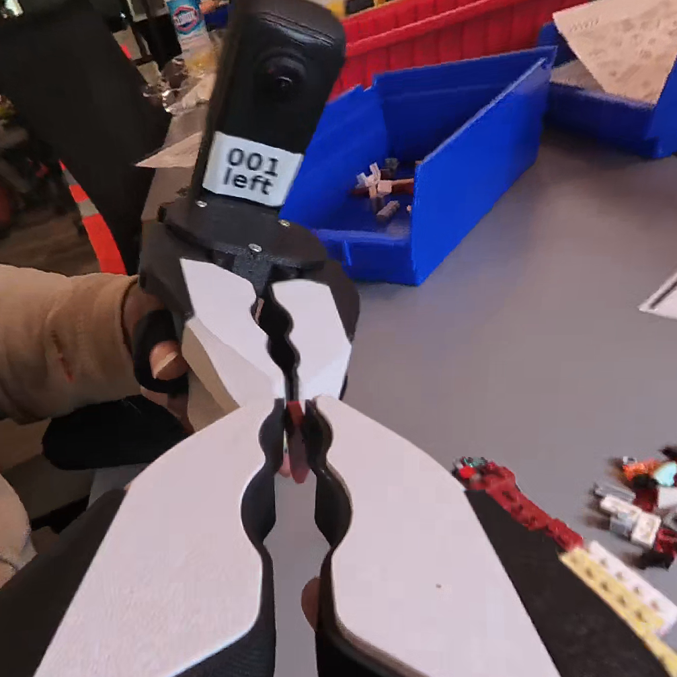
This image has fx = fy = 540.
which nearer the surface at (572, 44) or the surface at (481, 285)	The surface at (481, 285).
distant one of the surface at (152, 364), the red bin at (477, 9)	The red bin at (477, 9).
the surface at (487, 501) observed depth	0.092 m.
the surface at (226, 312) camera depth	0.192 m.
range the surface at (487, 501) to the red bin at (477, 9)	0.798 m.
depth reading for the surface at (249, 19)	0.212 m.
depth reading for the surface at (367, 145)	0.713 m.
